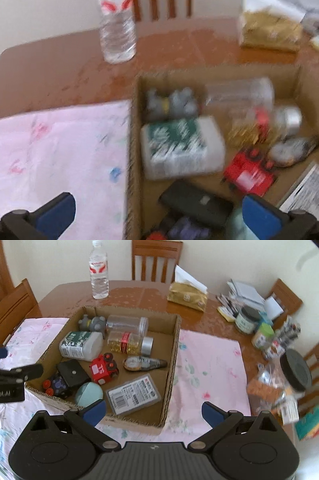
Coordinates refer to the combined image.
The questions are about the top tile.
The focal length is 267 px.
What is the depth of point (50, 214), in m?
0.110
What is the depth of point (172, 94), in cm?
33.7
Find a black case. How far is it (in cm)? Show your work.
Location: (195, 207)
Endpoints: (165, 190), (228, 218)
Span in pixels = √((228 − 165)² + (218 − 190)²) = 69 px
Physical span ≈ 6.6 cm
Distance = focal length × physical span ÷ span in pixels = 267 × 6.6 ÷ 69 = 25.5 cm
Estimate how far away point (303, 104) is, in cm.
35.7
